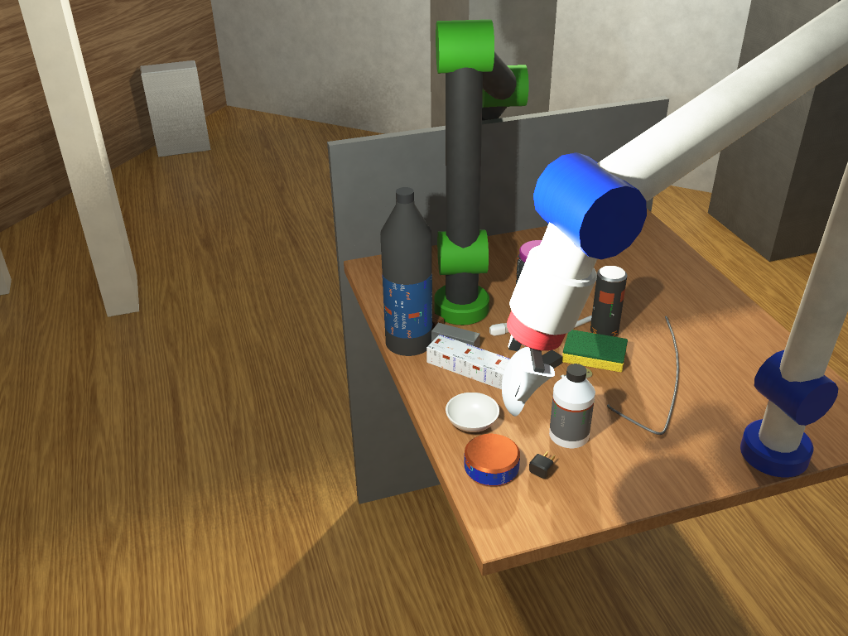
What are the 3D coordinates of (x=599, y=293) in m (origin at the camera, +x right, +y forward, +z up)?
(0.318, 1.510, 0.044)

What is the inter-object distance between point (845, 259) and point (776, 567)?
1239 millimetres

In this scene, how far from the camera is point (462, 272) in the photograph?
1558mm

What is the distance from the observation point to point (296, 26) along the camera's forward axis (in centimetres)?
417.5

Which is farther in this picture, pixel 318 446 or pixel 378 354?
pixel 318 446

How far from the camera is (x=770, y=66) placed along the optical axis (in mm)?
836

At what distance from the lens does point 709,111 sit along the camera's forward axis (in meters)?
0.823

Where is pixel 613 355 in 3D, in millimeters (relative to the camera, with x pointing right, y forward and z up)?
(334, 1477, -67)

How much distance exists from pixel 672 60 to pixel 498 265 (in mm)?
2131

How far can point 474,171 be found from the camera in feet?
4.780

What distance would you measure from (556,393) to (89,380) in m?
1.890

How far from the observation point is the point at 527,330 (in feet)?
2.908

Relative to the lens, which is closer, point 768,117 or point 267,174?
point 768,117

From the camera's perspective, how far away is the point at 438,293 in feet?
5.353

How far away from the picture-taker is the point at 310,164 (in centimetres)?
399.4

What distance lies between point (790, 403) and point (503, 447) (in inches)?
16.46

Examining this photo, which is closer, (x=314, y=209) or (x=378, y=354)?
(x=378, y=354)
